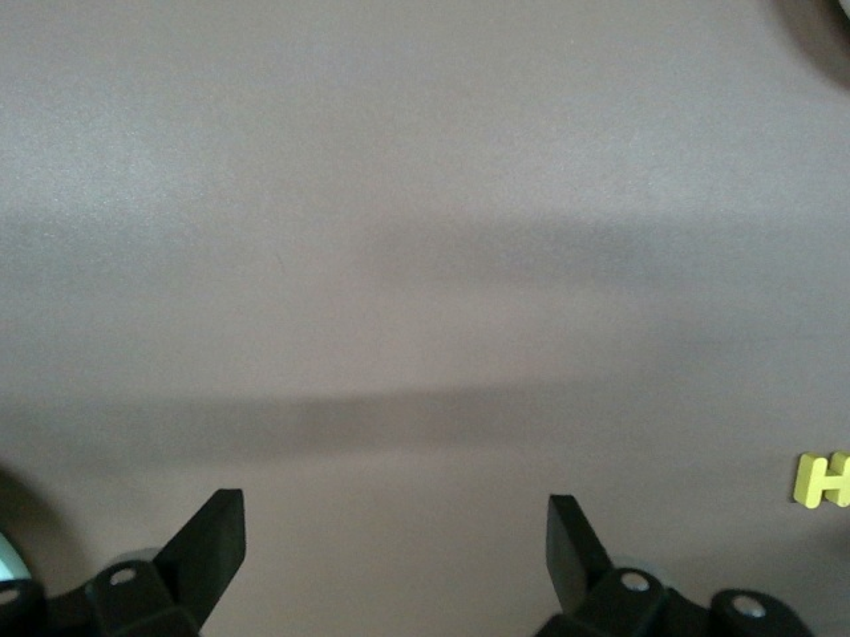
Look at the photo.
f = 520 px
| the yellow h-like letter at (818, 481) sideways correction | Right: 23.1cm |
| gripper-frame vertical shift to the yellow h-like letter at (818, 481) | Down: 3.8cm |
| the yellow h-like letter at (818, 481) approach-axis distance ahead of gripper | 12.3cm |
